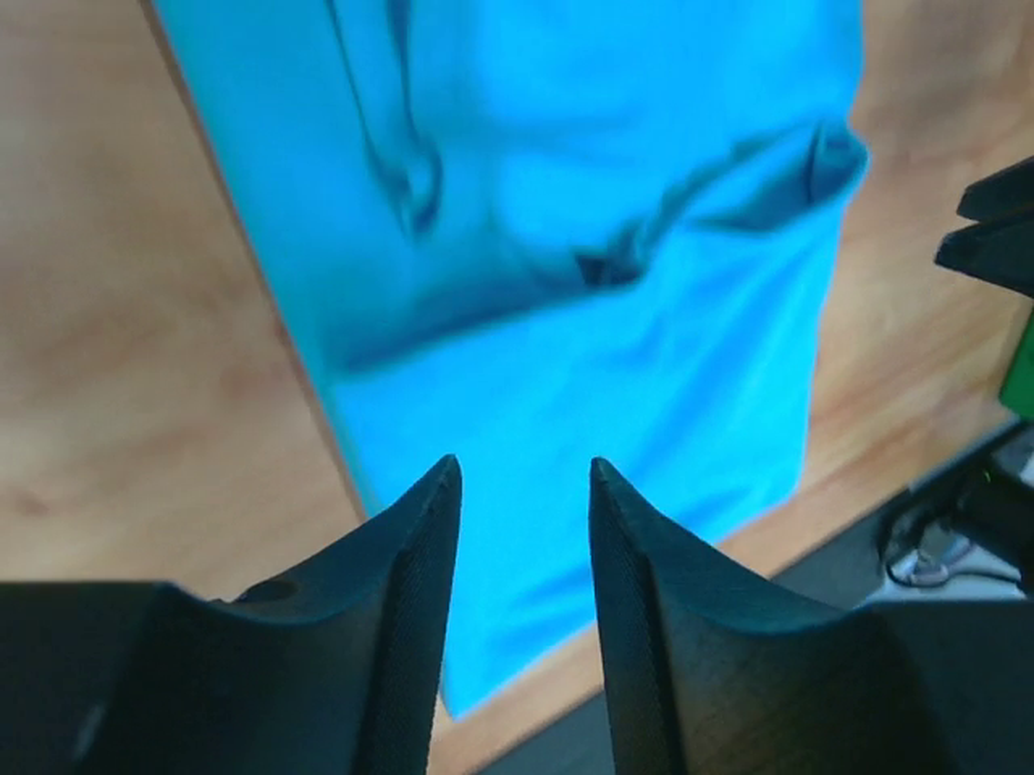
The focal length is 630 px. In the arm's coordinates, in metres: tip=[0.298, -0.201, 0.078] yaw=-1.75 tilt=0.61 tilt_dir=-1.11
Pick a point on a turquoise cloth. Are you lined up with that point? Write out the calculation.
Turquoise cloth: pixel (432, 162)
Spot straight below the gripper: (439, 386)
Error right in the image ≈ 0.003 m
Error up in the image ≈ 0.064 m
Image right, in the arm's axes = (cos(yaw), sin(yaw)) = (cos(-1.75), sin(-1.75)) = (-0.178, -0.984)
Image up, in the arm's axes = (-sin(yaw), cos(yaw)) = (0.984, -0.178)
Move = error right × image right + error up × image up = 0.003 × (-0.178, -0.984) + 0.064 × (0.984, -0.178) = (0.062, -0.014) m
Target = tip + move = (0.298, -0.201) + (0.062, -0.014) = (0.360, -0.215) m
Distance to move = √(0.062² + (-0.014)²) = 0.064 m
Lined up (within 0.02 m)? 0.064 ≥ 0.02, so no
